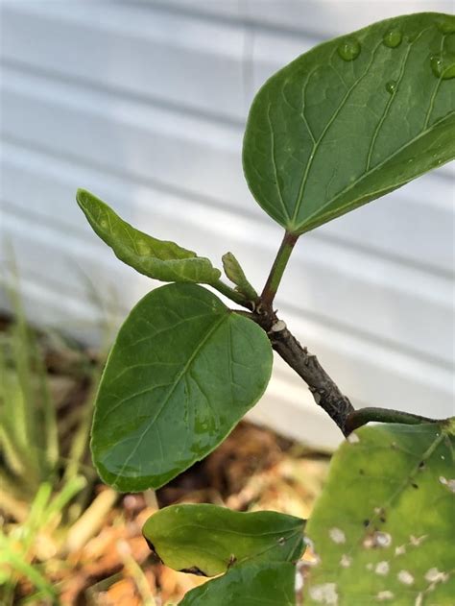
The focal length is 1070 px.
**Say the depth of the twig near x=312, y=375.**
The twig near x=312, y=375 has a depth from the camera of 24.0 cm.

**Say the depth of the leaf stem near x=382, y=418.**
The leaf stem near x=382, y=418 has a depth from the camera of 22.5 cm.

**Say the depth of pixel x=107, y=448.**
Pixel x=107, y=448 has a depth from the camera of 23.3 cm.

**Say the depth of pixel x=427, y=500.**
Pixel x=427, y=500 has a depth from the camera of 21.3 cm.

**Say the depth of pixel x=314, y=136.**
Pixel x=314, y=136 has a depth from the camera of 24.9 cm.

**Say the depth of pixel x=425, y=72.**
Pixel x=425, y=72 has a depth from the camera of 24.0 cm.

